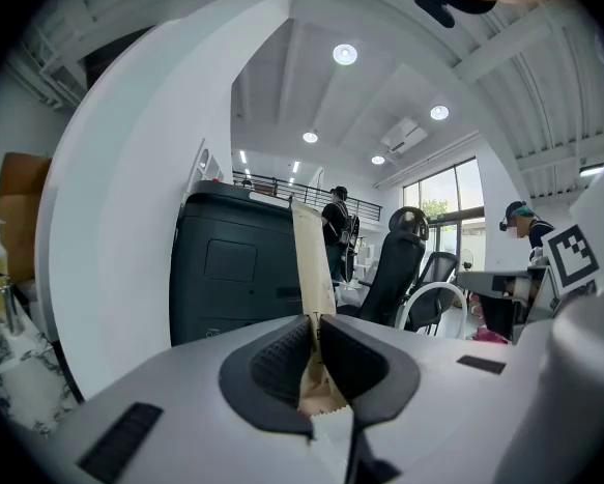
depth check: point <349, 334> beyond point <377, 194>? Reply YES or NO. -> NO
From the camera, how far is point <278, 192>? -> Around 554.4 centimetres.
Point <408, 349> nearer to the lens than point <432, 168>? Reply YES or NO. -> YES
